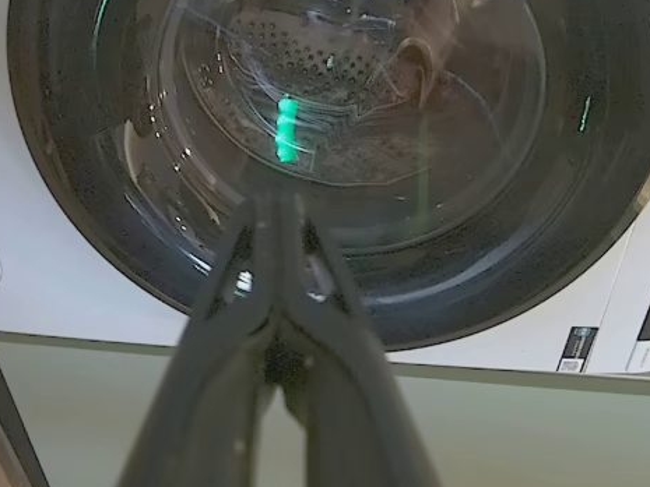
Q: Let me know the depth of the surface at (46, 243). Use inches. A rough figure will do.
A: 25
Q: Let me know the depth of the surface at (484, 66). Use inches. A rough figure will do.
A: 19
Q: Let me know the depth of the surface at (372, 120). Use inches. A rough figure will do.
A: 21
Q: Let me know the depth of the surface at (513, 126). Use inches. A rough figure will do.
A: 20
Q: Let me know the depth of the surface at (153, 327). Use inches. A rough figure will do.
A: 28
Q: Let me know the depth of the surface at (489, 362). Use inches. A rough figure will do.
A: 27
